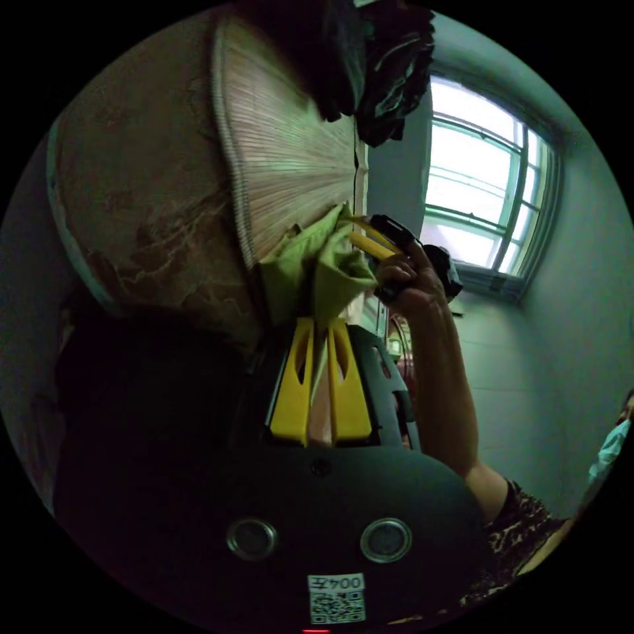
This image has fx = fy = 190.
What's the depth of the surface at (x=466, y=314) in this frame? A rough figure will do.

Approximately 2.3 meters.

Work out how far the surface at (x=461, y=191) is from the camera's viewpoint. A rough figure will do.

Approximately 1.9 meters.

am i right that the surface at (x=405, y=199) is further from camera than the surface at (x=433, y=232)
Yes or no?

No.

